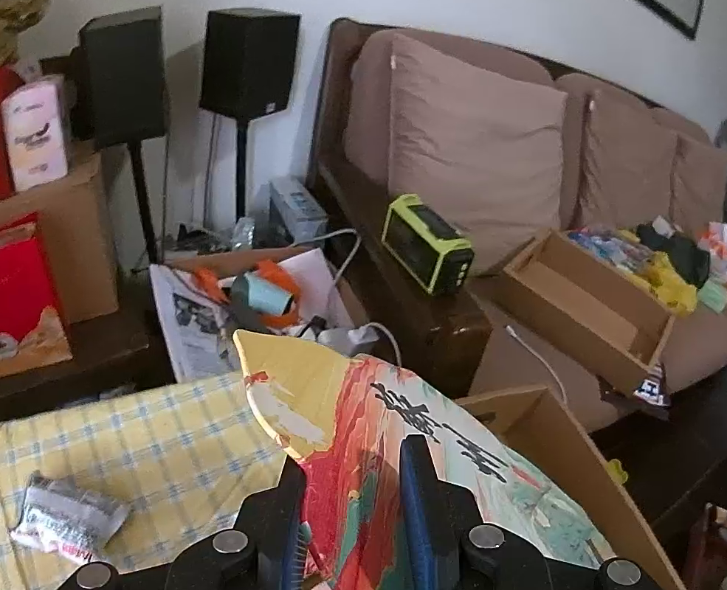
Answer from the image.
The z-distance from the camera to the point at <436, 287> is 64.2 centimetres.
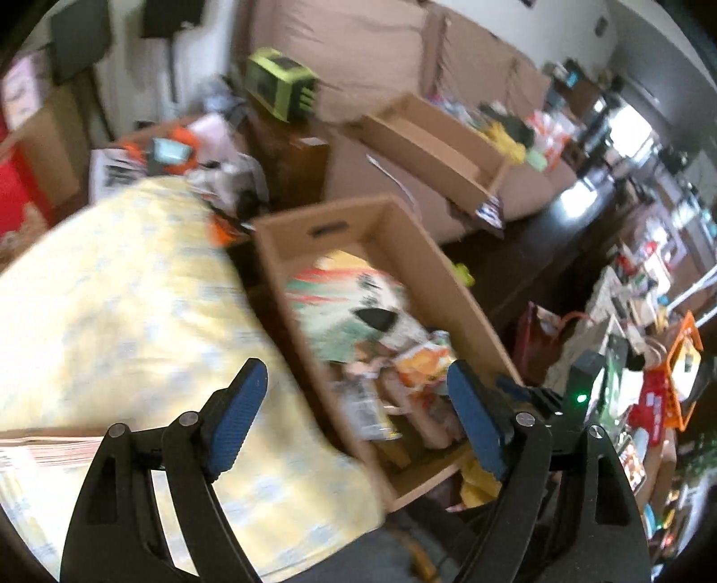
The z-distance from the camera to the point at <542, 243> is 143.9 centimetres.
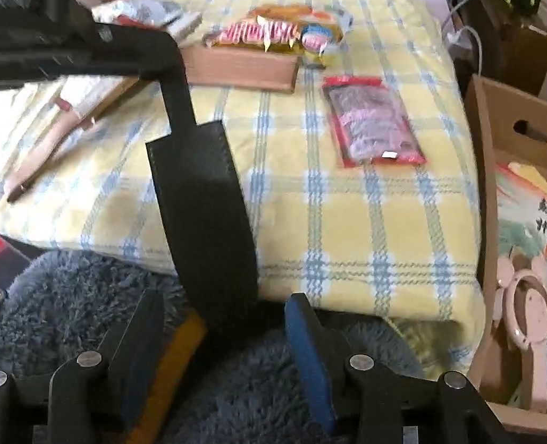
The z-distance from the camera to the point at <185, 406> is 11.7 centimetres.
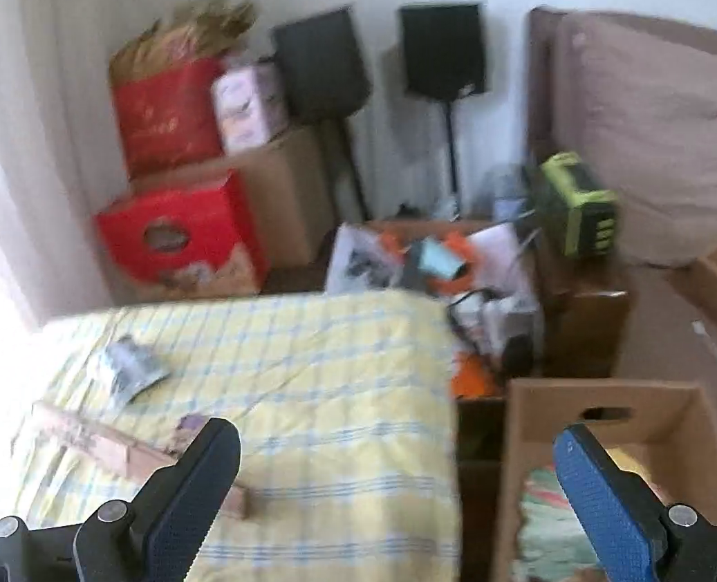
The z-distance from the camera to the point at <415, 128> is 107.8 centimetres.
